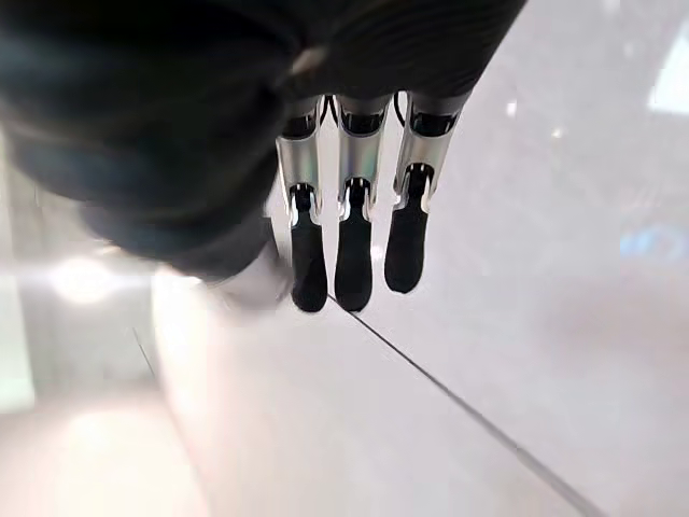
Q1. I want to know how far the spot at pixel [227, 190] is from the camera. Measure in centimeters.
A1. 9.0

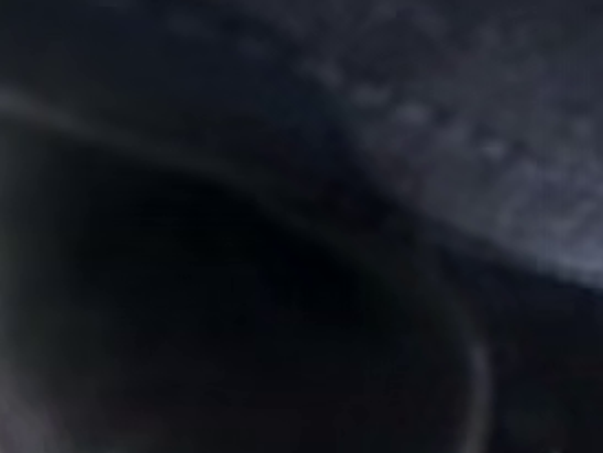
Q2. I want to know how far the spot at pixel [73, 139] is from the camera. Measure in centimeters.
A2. 7.6

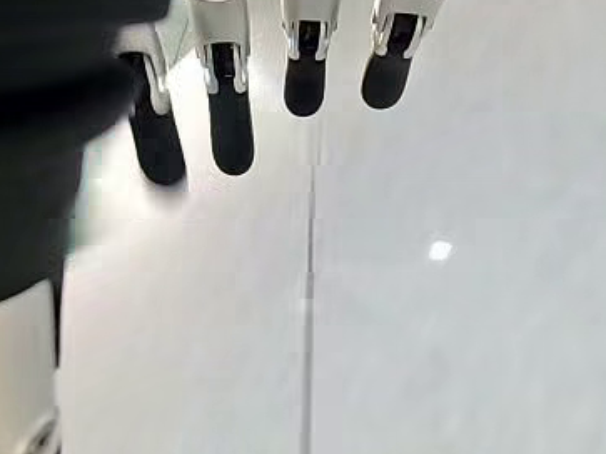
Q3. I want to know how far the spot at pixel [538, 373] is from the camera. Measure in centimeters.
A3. 56.6

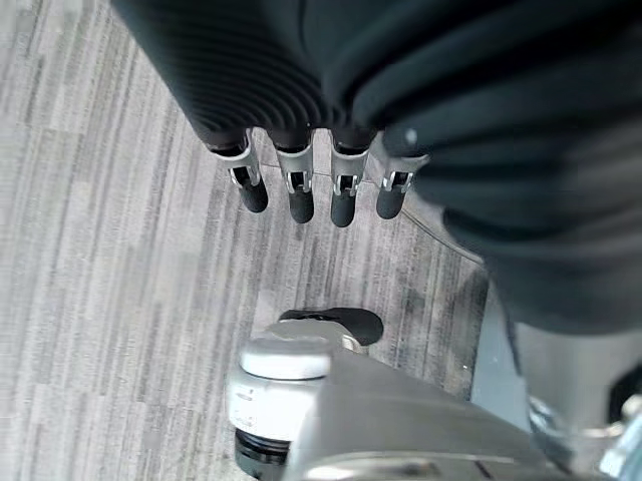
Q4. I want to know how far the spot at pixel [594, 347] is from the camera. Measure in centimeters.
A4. 8.1

